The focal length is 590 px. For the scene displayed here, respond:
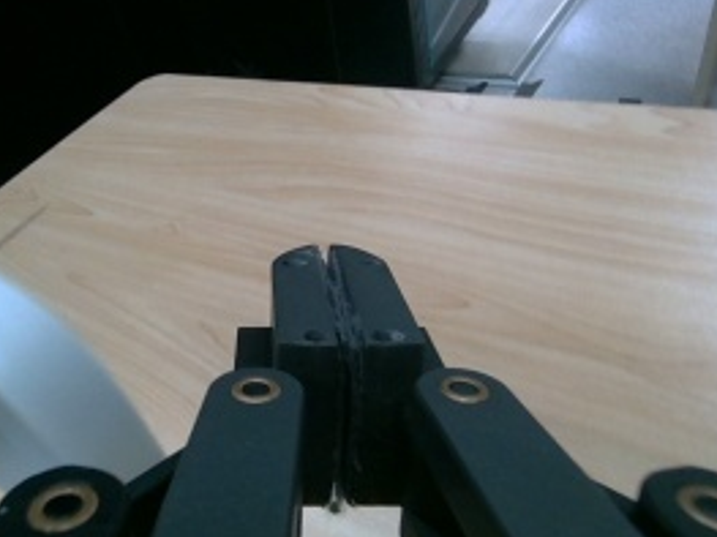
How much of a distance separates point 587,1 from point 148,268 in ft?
6.529

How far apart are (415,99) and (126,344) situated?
26.3cm

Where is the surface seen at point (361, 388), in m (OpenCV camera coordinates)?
(0.000, 0.016, 0.079)

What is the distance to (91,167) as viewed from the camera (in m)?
0.452

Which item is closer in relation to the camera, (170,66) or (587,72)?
(170,66)

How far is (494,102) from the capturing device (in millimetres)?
410

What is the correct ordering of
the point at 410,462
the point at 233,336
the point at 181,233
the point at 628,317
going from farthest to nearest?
the point at 181,233 > the point at 233,336 > the point at 628,317 > the point at 410,462

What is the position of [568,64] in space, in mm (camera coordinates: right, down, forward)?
(563, -557, 1696)

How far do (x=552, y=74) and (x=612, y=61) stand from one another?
0.154 meters

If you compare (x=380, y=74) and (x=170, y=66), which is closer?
(x=170, y=66)

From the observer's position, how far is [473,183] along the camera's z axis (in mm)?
351

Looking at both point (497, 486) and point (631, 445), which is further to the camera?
point (631, 445)

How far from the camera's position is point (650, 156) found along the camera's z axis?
1.115 ft

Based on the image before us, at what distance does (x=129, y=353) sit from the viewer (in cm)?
29.9

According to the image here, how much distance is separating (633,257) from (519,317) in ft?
0.205

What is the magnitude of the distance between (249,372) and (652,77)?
1746mm

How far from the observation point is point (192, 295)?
1.060ft

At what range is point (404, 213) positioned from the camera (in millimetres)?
342

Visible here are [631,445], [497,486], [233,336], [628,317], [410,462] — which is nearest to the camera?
[497,486]

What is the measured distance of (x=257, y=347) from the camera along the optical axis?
90 millimetres

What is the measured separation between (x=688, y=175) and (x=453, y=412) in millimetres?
305

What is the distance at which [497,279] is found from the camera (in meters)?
0.295

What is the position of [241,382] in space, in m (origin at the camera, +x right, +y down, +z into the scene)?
(-0.014, 0.014, 0.071)
